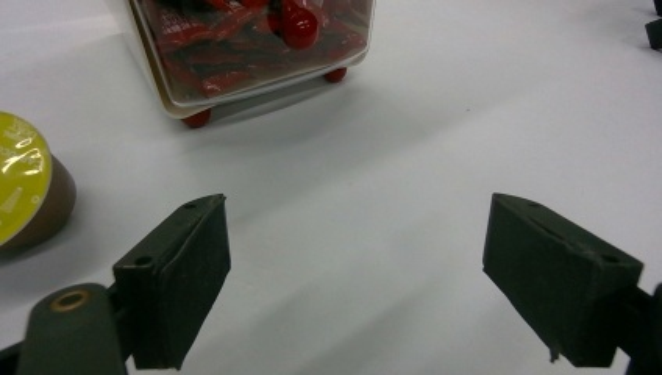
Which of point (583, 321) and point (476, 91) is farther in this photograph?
point (476, 91)

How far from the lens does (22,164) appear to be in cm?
11.7

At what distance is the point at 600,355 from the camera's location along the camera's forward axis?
2.61 inches

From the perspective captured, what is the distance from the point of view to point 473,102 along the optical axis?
0.220m

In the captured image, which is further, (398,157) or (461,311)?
(398,157)

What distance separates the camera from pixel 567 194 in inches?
6.67

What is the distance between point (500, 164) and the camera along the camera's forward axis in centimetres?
18.1

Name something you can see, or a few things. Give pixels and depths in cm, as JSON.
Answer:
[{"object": "box", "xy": [250, 53], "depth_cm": 15.9}, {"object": "capsule", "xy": [24, 191], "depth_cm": 11.4}]

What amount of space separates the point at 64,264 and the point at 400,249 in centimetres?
13.3

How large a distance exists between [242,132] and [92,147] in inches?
3.00

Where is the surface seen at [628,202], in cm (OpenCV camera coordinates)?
(14.8, 0.7, 16.8)

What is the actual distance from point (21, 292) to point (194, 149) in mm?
90

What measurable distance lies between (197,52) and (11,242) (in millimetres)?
102

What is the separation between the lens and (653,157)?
0.630 ft

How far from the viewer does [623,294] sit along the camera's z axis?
6.2cm

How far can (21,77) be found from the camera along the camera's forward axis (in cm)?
21.2

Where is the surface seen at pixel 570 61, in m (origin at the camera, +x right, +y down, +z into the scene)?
(0.189, -0.100, 0.265)

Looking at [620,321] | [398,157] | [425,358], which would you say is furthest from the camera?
[398,157]
